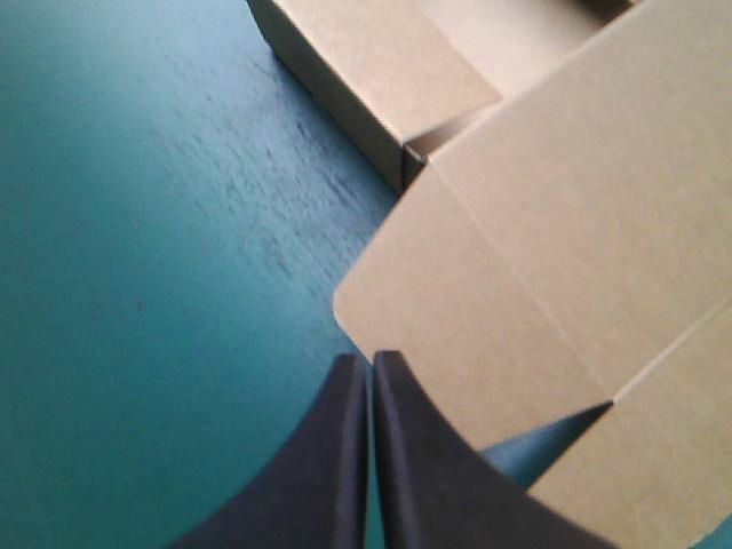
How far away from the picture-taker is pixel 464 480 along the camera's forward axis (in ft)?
0.23

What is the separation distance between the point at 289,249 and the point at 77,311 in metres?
0.16

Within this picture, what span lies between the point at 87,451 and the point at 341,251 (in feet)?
0.72

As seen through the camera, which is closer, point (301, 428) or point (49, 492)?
point (301, 428)

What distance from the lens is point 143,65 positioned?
47.2 centimetres

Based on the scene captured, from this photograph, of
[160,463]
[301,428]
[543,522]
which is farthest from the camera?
[160,463]

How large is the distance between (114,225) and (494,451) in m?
0.32

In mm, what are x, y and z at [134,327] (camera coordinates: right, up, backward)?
(-162, -58, -407)

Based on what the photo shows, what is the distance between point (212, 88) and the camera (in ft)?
1.50

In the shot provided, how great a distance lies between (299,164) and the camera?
43.1cm

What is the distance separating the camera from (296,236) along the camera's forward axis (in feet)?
1.36

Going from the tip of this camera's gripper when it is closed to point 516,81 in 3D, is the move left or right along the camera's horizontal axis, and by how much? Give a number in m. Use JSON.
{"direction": "right", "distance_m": 0.115}

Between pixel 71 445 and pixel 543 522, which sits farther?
pixel 71 445

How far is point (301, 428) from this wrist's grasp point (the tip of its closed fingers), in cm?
3.5

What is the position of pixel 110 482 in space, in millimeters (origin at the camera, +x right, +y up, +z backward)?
(-167, -157, -380)

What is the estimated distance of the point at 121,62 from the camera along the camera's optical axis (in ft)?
1.56

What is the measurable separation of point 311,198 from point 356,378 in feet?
1.07

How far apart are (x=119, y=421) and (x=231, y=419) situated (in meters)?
0.08

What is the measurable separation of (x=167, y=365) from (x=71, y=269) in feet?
0.35

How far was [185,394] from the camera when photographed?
39.1 centimetres

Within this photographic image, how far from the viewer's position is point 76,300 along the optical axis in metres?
0.42

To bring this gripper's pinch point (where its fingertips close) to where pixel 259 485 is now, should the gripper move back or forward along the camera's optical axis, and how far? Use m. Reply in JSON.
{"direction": "back", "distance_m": 0.048}

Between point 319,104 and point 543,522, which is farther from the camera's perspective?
point 319,104

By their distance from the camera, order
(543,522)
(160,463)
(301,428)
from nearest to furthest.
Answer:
(543,522)
(301,428)
(160,463)

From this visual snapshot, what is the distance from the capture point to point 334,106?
1.306ft

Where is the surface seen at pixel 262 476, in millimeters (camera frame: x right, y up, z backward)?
(-13, -30, -75)

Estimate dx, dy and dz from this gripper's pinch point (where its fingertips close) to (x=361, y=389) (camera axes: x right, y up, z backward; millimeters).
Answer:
(-1, 6, 19)
